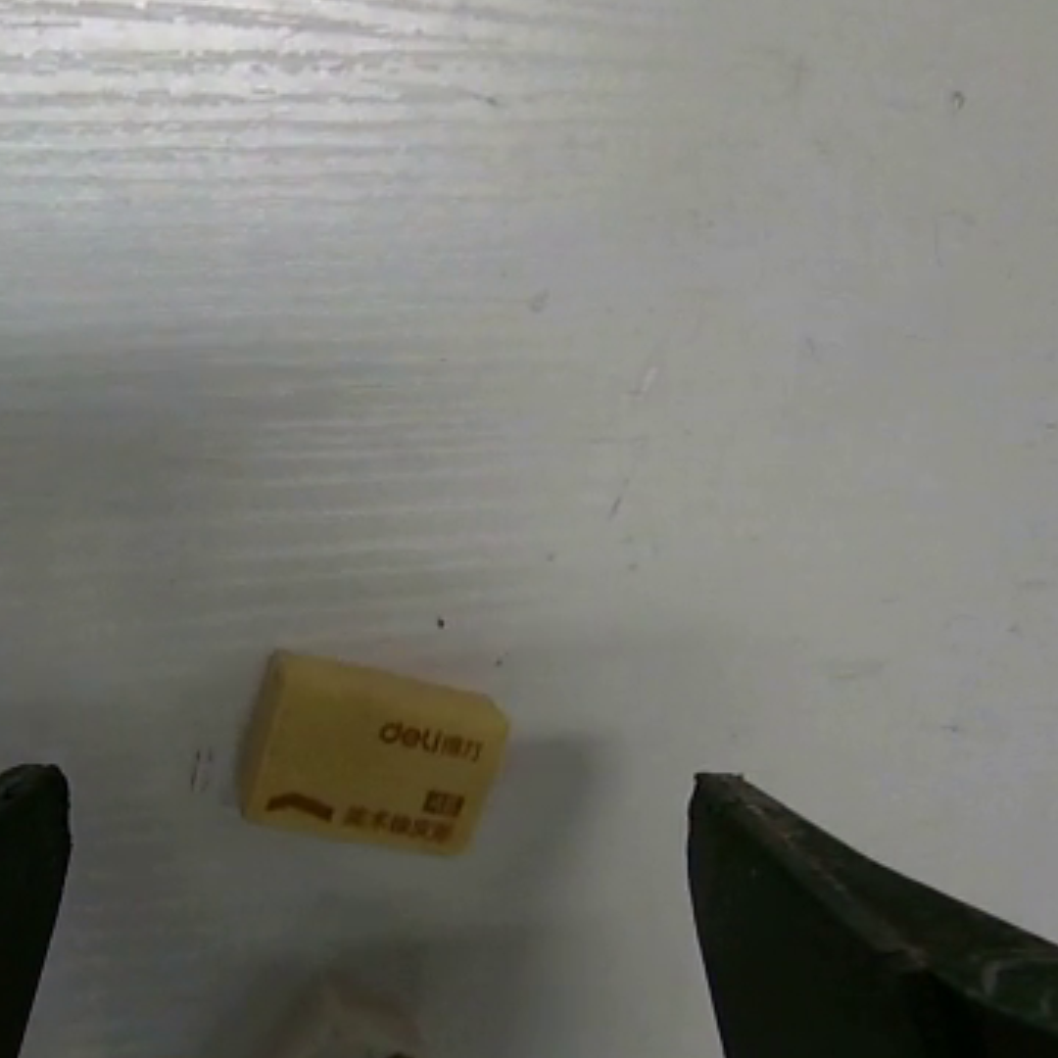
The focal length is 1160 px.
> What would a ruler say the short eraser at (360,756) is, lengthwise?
0.033 m
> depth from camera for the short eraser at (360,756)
0.155 m
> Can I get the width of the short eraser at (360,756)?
0.023 m
